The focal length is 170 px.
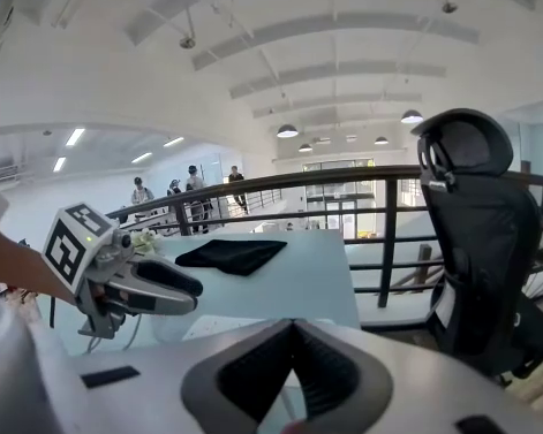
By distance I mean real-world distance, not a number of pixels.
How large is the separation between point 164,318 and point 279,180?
82.0cm

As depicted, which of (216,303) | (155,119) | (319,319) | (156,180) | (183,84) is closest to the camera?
(319,319)

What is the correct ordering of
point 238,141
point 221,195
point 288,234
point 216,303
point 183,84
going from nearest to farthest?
point 216,303 < point 288,234 < point 221,195 < point 183,84 < point 238,141

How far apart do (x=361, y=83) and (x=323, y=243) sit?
529.0cm

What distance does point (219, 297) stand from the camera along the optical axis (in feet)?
1.184

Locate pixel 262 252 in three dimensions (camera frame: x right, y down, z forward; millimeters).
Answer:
(-31, 114, 549)

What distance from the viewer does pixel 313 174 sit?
89.4cm

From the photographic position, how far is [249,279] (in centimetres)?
42.4

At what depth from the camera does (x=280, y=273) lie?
1.408ft

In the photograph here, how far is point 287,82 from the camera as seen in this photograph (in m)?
3.801

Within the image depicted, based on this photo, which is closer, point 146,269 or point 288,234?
point 146,269

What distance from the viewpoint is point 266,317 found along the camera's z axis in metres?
0.282

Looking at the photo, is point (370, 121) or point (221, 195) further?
point (370, 121)

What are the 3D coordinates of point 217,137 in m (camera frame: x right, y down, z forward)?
(-1.342, -1.932, 4.067)

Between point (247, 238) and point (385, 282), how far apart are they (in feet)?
2.850

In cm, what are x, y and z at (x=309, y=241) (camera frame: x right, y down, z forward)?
(14.0, 8.9, 62.6)

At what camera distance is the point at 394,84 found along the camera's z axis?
11.110 ft

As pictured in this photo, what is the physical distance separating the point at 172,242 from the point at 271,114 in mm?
5386

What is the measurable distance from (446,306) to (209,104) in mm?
4899

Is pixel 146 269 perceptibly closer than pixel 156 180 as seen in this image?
Yes

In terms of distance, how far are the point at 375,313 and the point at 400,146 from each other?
629.5 centimetres

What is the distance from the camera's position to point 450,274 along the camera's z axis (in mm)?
385

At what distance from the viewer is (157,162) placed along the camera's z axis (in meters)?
5.638
